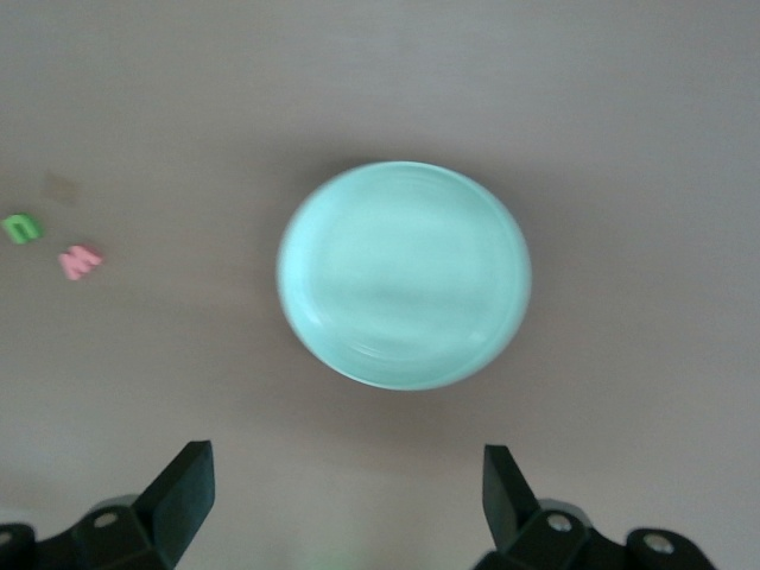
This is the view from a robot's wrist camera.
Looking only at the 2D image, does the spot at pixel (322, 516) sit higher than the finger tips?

No.

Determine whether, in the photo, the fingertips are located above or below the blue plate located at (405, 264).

The fingertips appear below the blue plate located at (405, 264) in the photo.

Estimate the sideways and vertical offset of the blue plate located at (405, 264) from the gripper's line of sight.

The offset is 1.3 in right and 2.1 in up.

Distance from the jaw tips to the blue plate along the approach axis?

9.1 in in the pointing direction.

